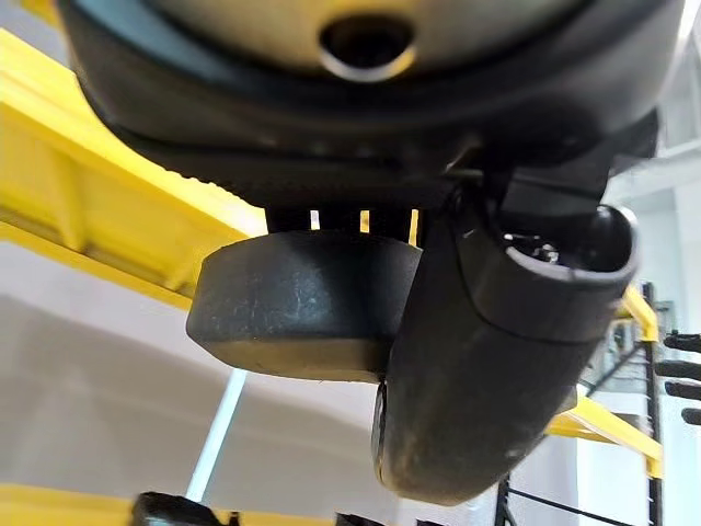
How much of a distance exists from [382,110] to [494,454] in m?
0.079

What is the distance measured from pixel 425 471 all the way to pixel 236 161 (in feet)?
0.277

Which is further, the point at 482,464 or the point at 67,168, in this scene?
the point at 67,168

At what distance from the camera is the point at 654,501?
32.37 inches

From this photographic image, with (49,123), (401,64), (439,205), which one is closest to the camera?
(401,64)

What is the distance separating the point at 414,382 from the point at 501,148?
5.2cm

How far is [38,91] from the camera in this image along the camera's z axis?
144mm

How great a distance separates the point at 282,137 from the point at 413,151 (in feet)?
0.072

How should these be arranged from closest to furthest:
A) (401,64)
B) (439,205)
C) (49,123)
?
(401,64), (439,205), (49,123)

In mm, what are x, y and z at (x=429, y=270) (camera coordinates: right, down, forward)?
(13, -2, 68)

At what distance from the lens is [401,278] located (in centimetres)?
8.8

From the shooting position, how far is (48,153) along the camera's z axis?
170 mm

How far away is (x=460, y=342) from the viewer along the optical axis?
63 mm

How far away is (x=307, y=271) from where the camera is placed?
9.2 cm

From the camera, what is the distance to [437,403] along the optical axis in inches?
2.82

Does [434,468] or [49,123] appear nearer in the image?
[434,468]

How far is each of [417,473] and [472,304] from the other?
54 mm

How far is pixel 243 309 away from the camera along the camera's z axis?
94 mm

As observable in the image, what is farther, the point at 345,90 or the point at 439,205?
the point at 439,205

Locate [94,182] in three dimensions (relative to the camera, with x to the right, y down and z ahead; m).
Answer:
(-0.151, -0.054, 0.180)

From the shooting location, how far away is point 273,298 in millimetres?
92

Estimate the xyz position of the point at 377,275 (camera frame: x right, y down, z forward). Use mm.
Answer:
(3, -1, 88)

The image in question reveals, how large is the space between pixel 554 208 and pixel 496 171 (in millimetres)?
12
